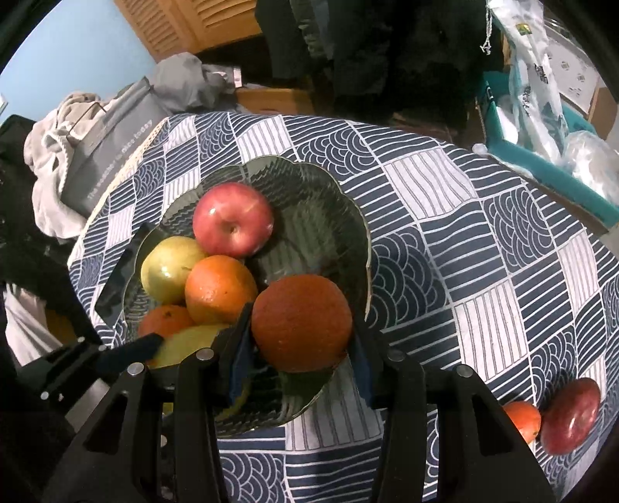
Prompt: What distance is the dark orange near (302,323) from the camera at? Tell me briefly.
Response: 0.088 m.

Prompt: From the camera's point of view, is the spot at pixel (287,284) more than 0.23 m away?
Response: No

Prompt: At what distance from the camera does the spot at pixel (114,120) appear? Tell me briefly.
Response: Depth: 0.345 m.

